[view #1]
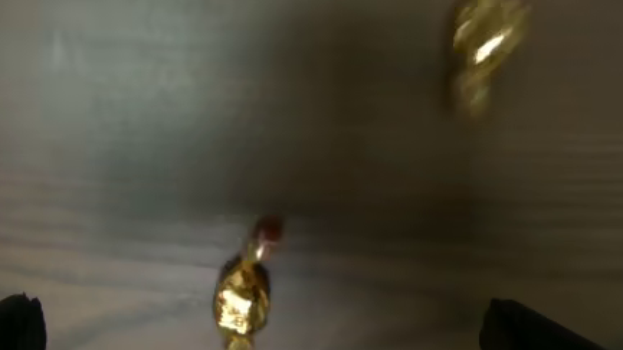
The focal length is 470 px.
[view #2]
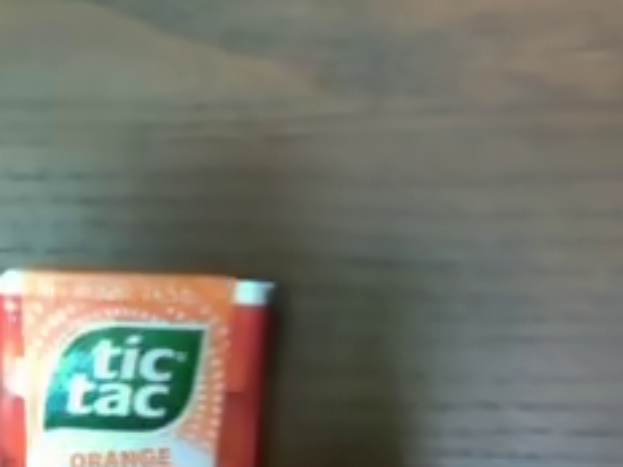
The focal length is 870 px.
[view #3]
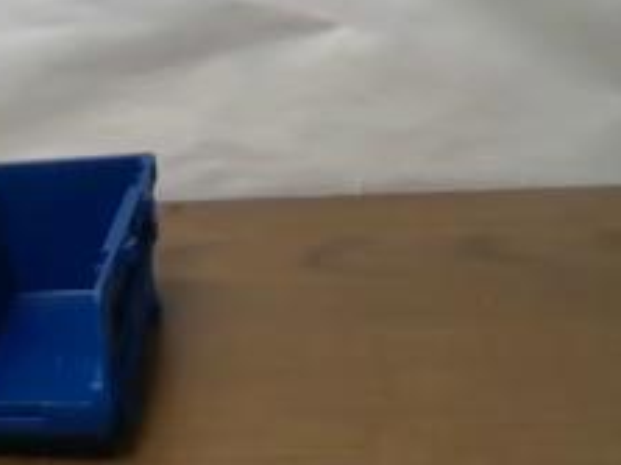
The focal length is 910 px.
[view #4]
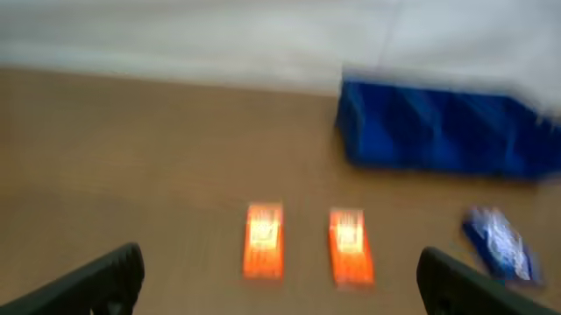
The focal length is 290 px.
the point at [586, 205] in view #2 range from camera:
13.6 centimeters
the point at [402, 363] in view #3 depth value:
44.4 centimeters
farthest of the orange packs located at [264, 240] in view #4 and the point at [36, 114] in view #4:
the point at [36, 114] in view #4
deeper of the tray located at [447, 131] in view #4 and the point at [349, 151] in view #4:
the tray located at [447, 131] in view #4
